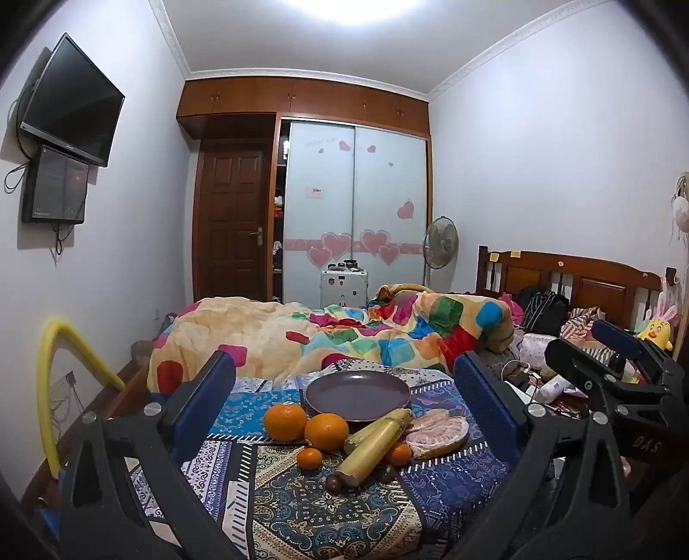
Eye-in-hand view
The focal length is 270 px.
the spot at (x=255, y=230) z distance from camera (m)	2.69
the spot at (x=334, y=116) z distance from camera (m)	2.15
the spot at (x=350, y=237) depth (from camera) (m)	2.36
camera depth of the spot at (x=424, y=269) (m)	2.44
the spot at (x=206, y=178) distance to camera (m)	2.49
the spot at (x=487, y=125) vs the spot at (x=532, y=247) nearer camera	spot at (x=532, y=247)
